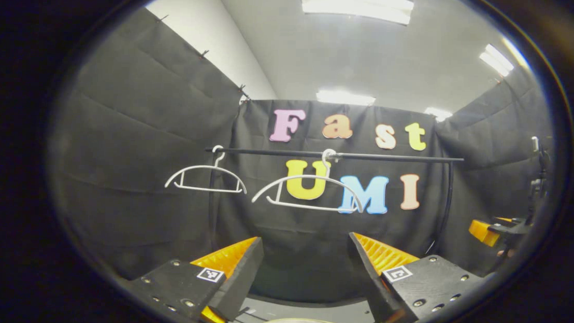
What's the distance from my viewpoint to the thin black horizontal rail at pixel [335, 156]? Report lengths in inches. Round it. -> 20 in
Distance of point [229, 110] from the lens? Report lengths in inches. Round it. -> 54 in
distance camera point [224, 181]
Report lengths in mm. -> 1199 mm
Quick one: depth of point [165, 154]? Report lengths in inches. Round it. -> 31 in
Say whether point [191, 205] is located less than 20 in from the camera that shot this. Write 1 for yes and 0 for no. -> 0
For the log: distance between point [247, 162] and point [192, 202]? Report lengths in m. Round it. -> 0.54 m
